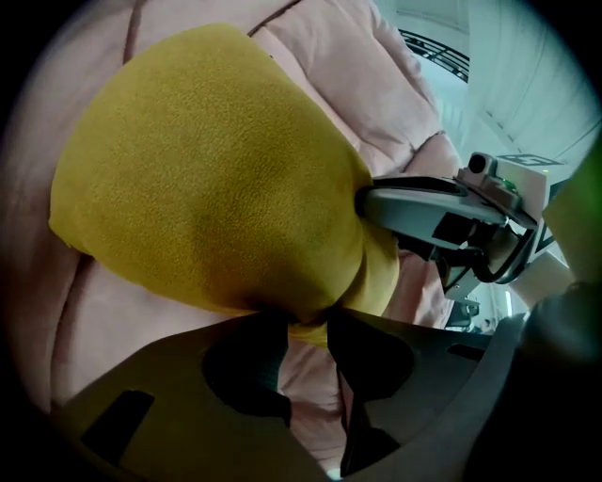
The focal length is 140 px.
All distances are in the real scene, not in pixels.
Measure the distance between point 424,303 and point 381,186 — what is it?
0.676 feet

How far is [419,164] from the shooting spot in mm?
227

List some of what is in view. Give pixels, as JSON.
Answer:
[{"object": "yellow cushion", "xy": [207, 168]}]

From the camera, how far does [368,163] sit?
20.3cm

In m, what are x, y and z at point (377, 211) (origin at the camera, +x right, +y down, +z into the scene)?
(0.045, -0.018, 0.082)

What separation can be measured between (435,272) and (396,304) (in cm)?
9.2

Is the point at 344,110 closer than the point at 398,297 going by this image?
Yes

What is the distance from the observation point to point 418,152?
0.229 meters

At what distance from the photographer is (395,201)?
0.240 ft

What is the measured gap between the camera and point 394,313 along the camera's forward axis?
0.599 feet

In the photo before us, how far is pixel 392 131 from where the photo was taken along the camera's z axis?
18.1 cm

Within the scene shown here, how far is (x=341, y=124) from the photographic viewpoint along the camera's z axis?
0.594 feet

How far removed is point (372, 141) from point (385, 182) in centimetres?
16.3

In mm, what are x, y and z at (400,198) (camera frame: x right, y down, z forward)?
(55, -24, 71)

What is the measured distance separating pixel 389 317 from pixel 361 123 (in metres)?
0.305

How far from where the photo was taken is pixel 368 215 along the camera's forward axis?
0.088 meters

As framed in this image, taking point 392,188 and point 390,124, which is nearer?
point 392,188

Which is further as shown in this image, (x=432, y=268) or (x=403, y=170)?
(x=403, y=170)
